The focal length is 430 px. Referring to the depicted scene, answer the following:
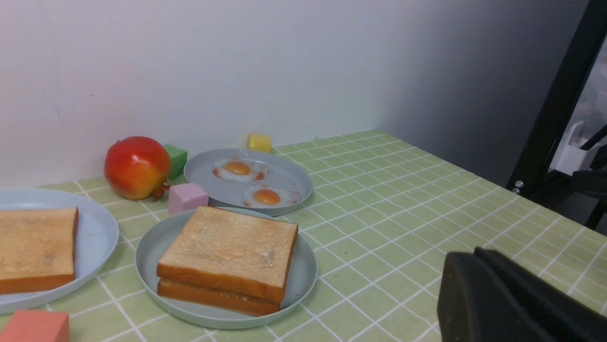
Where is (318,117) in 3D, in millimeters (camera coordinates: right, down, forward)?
(24, -118, 848)

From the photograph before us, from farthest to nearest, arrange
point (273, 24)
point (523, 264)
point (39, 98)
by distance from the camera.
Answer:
point (273, 24)
point (523, 264)
point (39, 98)

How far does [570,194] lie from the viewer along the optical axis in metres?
0.957

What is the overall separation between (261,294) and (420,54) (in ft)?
2.599

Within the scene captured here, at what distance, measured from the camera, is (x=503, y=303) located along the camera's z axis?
0.086 m

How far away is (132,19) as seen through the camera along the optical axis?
0.518 meters

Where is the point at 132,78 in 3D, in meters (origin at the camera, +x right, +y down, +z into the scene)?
(-0.223, -0.125, 0.552)

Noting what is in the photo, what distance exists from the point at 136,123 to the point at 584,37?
75.1 cm

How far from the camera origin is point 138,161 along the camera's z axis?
0.508 metres

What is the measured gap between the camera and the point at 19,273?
37.0 centimetres

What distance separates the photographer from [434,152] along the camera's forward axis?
1308 millimetres

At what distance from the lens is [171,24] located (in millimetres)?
555

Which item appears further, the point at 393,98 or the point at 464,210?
the point at 393,98

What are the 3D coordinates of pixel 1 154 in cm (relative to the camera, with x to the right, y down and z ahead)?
(-34.5, -2.5, 48.6)

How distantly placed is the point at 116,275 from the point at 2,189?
0.209 meters

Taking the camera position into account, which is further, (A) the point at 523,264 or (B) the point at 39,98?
(A) the point at 523,264

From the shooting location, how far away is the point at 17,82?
464 millimetres

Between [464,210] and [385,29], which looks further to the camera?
[385,29]

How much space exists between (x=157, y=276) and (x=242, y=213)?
0.362ft

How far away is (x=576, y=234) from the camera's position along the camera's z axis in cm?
71.2

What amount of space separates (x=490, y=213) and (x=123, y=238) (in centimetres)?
56.8

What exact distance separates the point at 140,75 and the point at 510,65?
1.253 meters

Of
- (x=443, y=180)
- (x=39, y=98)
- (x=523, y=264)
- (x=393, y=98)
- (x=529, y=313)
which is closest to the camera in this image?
(x=529, y=313)
